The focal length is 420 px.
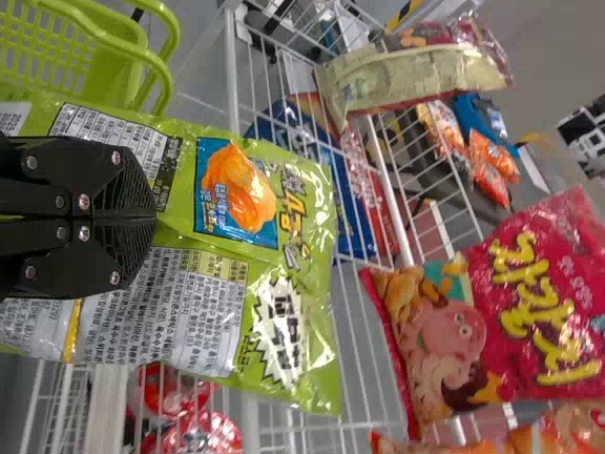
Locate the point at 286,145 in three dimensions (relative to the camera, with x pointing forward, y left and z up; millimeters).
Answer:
(586, 23, 116)

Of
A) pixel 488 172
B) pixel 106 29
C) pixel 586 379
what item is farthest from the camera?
pixel 488 172

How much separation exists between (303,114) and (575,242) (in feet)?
1.241

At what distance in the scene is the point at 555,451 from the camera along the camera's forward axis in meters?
0.314

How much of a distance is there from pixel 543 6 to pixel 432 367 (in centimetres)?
182.0

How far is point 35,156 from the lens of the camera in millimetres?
104

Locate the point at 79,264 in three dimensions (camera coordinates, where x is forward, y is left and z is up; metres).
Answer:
(0.123, 0.067, -0.011)

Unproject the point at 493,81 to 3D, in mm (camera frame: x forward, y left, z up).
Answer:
(486, -225, 173)

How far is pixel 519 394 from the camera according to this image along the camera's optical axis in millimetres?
340

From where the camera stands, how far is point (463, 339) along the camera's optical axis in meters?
0.365

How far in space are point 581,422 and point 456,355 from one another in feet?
0.322

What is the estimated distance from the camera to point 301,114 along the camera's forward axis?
1.953 ft

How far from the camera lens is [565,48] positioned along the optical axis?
179.7 centimetres

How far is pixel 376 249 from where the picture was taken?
540 mm

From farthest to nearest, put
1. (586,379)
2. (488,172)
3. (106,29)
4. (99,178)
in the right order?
(488,172) → (106,29) → (586,379) → (99,178)

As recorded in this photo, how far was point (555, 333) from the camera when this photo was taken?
1.098 feet

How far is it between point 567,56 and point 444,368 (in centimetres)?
200.9

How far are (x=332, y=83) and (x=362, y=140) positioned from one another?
0.099 m

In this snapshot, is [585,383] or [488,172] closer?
[585,383]

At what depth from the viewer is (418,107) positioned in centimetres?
128.7

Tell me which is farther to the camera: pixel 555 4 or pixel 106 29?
pixel 555 4

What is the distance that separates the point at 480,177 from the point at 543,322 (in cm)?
110.7
